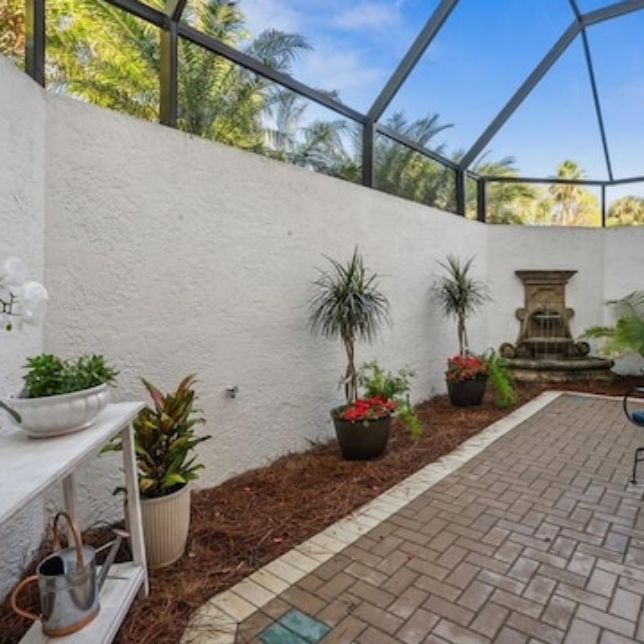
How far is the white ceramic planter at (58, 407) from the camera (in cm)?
161.6
